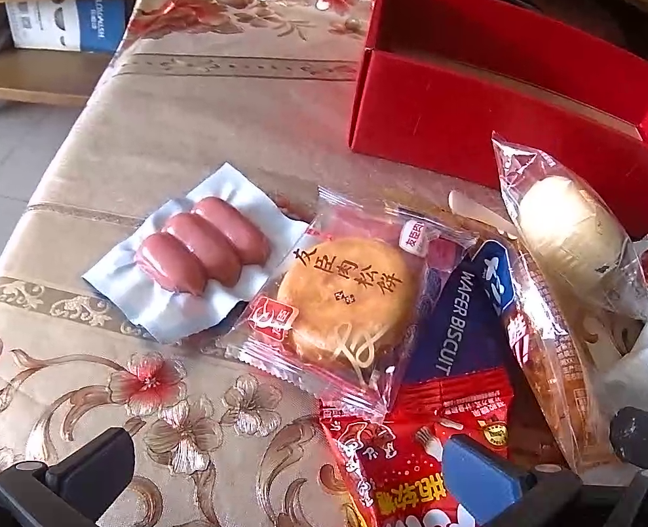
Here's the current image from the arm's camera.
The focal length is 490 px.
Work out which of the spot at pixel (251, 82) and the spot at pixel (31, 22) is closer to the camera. spot at pixel (251, 82)
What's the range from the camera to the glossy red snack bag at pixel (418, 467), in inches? 6.3
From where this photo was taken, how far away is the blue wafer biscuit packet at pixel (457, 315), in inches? 8.0
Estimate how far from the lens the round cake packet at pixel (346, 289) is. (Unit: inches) 7.2
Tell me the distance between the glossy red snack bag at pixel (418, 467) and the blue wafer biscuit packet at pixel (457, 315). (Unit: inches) 2.7
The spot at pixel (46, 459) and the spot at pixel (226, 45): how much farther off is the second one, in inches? 8.1
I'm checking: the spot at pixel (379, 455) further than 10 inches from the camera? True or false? False
